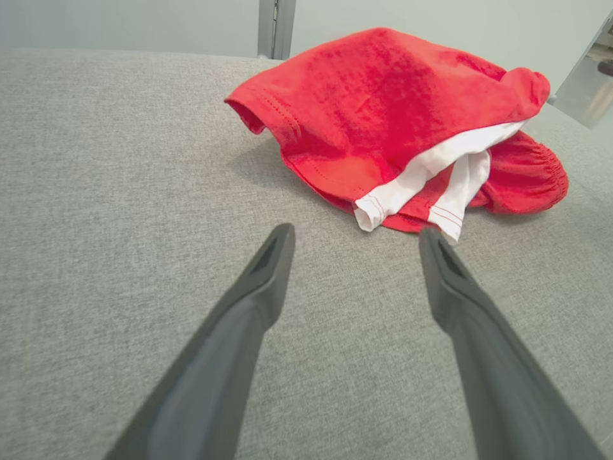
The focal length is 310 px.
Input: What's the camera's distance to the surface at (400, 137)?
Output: 20.8 cm
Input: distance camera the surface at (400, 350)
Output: 16.1 cm
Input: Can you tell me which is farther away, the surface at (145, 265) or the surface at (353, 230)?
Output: the surface at (353, 230)
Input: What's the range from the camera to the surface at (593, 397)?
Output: 17.1 cm
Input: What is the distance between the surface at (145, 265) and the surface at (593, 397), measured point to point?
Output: 27.3 cm
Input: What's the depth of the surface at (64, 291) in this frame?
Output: 15.3 cm
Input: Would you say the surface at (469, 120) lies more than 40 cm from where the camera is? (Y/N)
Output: N
